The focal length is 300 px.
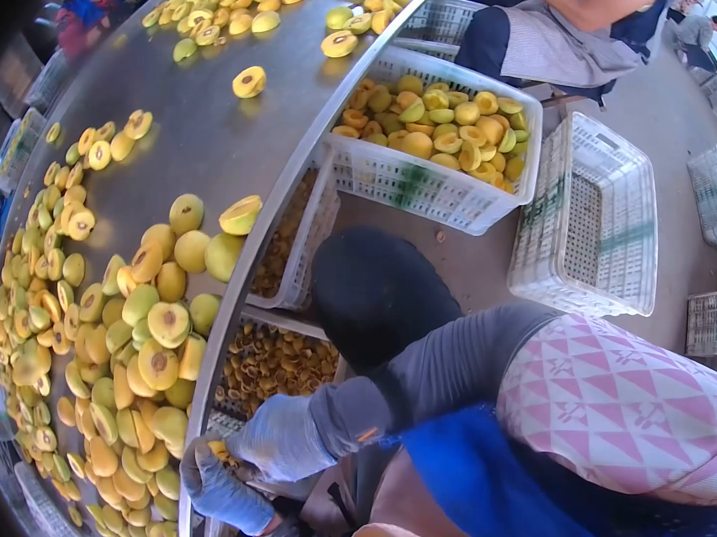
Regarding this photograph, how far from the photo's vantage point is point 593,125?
1.952ft

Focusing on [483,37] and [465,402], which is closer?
[465,402]

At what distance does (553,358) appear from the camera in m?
0.178

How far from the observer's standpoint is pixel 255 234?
37.9 cm

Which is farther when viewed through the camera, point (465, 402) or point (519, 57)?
point (519, 57)

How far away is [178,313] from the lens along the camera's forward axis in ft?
1.204

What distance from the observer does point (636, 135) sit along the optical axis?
0.891 metres

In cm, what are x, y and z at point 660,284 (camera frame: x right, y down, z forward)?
(123.5, 6.0, 78.5)

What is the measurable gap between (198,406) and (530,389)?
38.6 cm

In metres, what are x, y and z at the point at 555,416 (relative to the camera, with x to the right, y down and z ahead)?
(0.110, 0.087, 0.132)

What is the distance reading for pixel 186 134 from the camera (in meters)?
0.479

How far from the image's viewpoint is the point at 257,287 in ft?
2.255

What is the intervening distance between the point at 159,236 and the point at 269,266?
0.310 meters

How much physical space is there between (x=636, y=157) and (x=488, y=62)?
590mm

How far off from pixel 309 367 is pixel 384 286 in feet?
1.693

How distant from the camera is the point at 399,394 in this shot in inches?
10.55

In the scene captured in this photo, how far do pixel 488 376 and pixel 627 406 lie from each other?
0.166m

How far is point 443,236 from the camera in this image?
828mm

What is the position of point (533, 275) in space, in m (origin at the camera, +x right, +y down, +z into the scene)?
(0.424, 0.016, 0.651)

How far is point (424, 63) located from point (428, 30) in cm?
42.6
